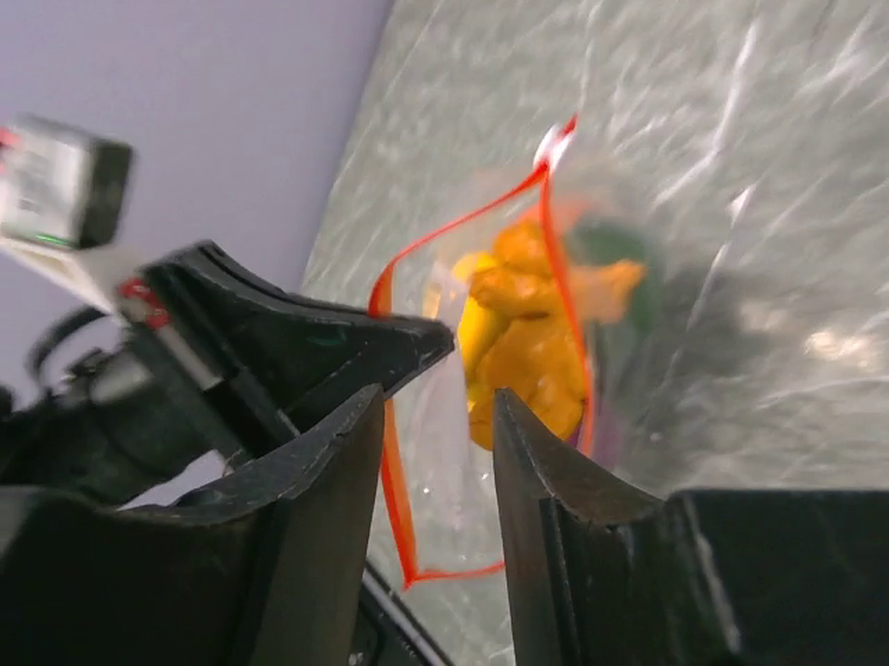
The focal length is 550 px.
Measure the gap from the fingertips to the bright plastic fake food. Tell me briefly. roughly 0.163 meters
